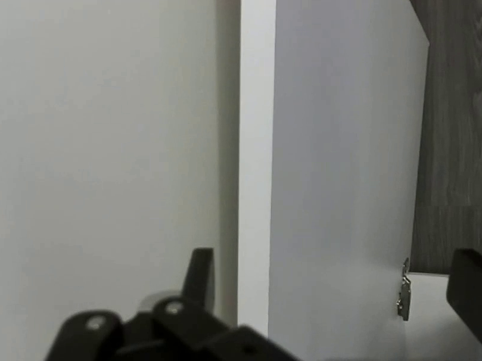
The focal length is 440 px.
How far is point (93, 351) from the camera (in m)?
0.096
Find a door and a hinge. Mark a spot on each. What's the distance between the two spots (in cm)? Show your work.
Door: pixel (254, 179), depth ~ 22.4 cm
Hinge: pixel (404, 291), depth ~ 85.7 cm
Gap in the image plane ~ 34.7 cm
Depth gap = 85.7 - 22.4 = 63.3 cm
Straight-line distance = sqrt(gap in the image plane**2 + depth gap**2) = sqrt(34.7**2 + 63.3**2) = 72.2 cm
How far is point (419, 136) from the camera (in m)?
0.962
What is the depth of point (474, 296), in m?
0.142
